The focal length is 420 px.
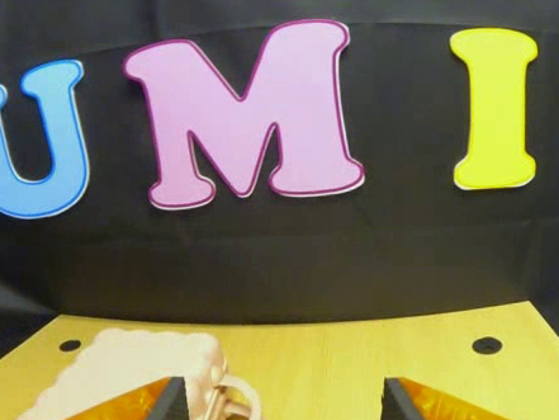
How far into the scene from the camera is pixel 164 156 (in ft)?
2.18

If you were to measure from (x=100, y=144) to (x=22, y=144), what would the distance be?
0.568ft

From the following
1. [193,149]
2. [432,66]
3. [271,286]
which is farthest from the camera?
[271,286]

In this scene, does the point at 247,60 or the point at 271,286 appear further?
the point at 271,286

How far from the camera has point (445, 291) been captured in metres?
0.73

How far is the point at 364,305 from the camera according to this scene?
0.76 meters

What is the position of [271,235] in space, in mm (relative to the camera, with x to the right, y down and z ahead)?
(-13, 51, 711)

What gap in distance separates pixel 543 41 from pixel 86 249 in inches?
38.27

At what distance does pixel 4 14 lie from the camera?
562 millimetres

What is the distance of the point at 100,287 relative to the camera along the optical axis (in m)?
0.80

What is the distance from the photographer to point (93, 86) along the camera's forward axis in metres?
0.63

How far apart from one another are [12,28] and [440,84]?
2.568 feet

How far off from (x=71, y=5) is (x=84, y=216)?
459 millimetres

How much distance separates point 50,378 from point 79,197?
415 mm

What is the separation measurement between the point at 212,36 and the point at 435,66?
14.18 inches

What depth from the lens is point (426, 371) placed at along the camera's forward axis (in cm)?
60.6

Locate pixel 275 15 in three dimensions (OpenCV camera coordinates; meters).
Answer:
(-0.005, -0.347, 0.576)

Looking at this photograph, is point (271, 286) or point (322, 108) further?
point (271, 286)

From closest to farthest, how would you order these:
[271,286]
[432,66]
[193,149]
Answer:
[432,66], [193,149], [271,286]

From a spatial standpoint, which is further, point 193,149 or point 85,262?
point 85,262

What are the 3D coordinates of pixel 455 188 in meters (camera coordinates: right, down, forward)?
(0.300, -0.041, 0.646)

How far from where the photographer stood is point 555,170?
615mm

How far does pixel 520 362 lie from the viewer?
1.845 feet
